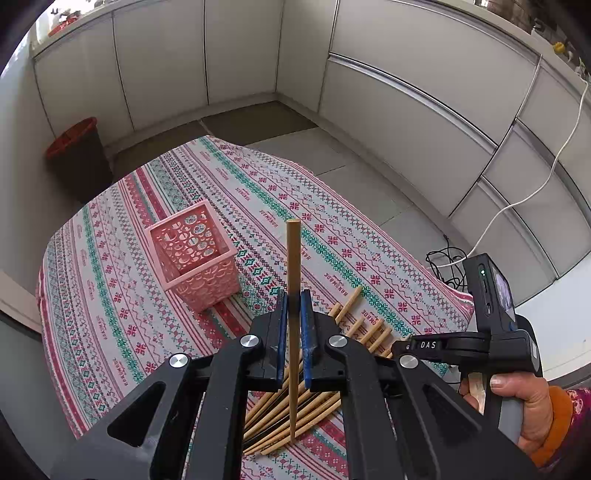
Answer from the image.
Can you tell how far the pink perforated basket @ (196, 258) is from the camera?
11.0 inches

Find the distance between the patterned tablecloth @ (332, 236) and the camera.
13.4 inches

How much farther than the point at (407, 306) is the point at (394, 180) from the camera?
20.8 inches

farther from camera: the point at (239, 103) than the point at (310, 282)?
yes

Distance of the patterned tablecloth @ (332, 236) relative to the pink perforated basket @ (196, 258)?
7.8 inches

